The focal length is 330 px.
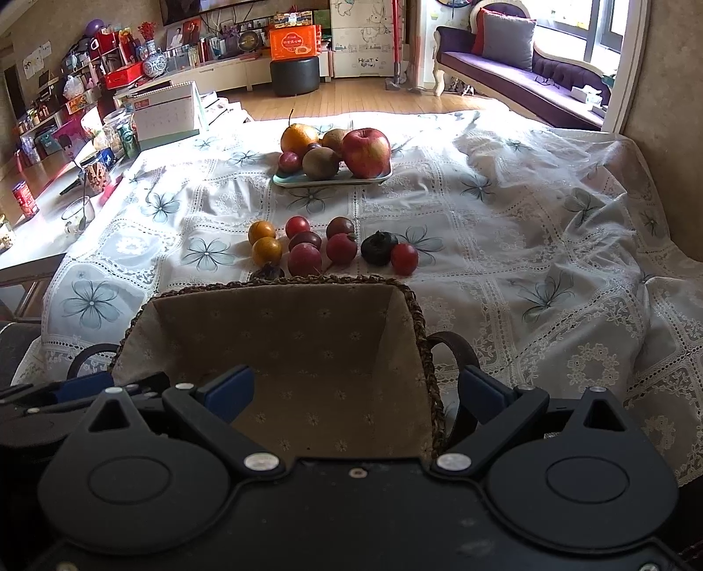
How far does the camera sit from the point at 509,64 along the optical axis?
1.592 metres

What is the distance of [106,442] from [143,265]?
40.8 cm

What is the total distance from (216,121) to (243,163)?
67.3 centimetres

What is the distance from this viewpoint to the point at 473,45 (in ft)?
5.811

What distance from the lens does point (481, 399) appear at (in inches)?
3.90

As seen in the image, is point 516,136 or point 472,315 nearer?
point 472,315

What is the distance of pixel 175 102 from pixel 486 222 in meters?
0.965

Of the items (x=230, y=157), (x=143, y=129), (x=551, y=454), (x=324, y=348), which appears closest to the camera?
(x=551, y=454)

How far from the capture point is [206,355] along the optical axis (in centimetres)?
28.1

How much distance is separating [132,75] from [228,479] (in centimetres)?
357.0

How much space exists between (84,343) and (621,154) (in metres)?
0.862

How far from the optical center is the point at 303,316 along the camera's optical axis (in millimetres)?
258

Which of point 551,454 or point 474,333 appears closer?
point 551,454

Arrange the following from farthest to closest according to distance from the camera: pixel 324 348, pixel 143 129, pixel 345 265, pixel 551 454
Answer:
pixel 143 129, pixel 345 265, pixel 324 348, pixel 551 454

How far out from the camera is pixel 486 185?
0.484 m

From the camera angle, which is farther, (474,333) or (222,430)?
(474,333)

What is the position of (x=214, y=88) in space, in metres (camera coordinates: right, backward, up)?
(-1.306, -2.324, 1.791)

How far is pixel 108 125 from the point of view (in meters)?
0.902

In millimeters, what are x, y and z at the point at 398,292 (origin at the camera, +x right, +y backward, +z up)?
(28, -237, -3)

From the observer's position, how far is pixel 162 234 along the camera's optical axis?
42.5 cm

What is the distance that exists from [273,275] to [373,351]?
0.523ft

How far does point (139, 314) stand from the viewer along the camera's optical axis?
0.778 ft

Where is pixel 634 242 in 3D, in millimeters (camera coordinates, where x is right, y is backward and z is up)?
(347, -304, 58)
